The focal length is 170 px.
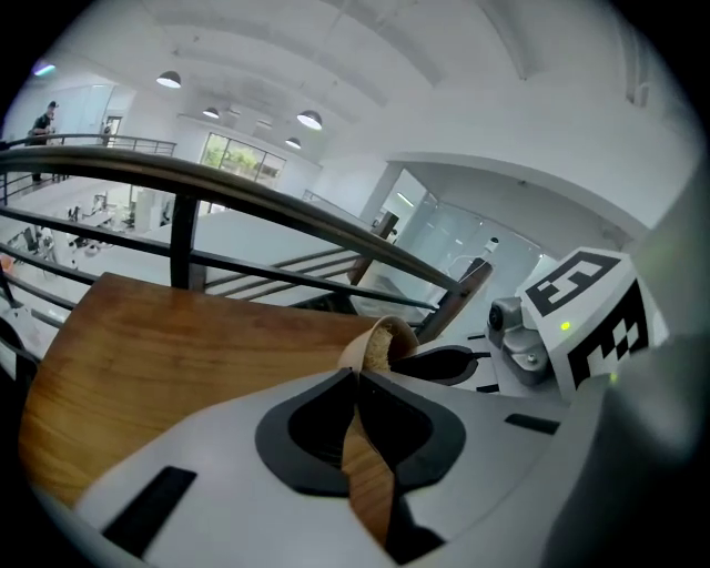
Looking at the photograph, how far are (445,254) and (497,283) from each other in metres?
1.25

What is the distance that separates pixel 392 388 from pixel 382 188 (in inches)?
136.47

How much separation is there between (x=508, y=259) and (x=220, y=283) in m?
4.48

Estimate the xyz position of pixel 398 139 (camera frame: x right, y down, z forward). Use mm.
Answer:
(725, -2298, 2112)

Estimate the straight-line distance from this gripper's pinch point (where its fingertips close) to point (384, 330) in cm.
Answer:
4.0

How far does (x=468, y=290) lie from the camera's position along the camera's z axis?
1.20m

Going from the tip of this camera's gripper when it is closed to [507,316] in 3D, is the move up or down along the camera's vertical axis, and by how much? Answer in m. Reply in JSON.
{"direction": "up", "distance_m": 0.031}

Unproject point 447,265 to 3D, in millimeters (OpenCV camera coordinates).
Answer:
(2028, -407, 3308)

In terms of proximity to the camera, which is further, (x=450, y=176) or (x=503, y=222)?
(x=450, y=176)

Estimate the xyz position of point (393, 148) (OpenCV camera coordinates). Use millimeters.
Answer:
(643, -2175, 2201)

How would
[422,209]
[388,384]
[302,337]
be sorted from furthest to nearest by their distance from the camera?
[422,209], [302,337], [388,384]

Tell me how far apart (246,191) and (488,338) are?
49.8cm

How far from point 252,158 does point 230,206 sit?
6.70 metres

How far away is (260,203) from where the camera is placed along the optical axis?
35.7 centimetres

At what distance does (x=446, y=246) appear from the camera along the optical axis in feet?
11.08

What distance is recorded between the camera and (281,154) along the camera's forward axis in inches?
189.00

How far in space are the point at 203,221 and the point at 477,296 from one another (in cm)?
422.5

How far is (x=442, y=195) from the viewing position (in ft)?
11.14

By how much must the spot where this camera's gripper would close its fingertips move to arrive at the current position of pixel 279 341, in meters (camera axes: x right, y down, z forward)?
(-0.185, 0.082, 0.263)

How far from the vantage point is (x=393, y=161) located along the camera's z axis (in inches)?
104.70

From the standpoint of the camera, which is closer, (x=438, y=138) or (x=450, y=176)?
(x=438, y=138)

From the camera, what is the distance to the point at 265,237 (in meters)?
1.75

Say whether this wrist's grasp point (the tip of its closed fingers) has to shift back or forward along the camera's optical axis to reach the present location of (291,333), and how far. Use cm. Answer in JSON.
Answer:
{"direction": "forward", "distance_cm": 30.3}

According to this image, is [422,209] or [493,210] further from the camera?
[422,209]

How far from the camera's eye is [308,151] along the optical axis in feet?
15.17

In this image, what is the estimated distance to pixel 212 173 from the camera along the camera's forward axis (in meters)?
0.27

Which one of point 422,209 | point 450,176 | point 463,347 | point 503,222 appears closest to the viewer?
point 463,347
